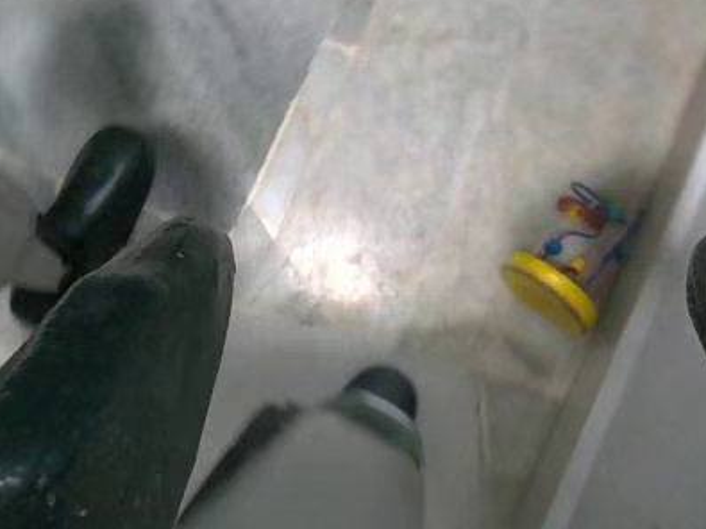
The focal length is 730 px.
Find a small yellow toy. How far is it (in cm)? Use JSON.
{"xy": [563, 277], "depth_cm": 56.2}
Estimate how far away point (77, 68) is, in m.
0.65
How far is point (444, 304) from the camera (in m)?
0.64
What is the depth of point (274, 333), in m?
0.64
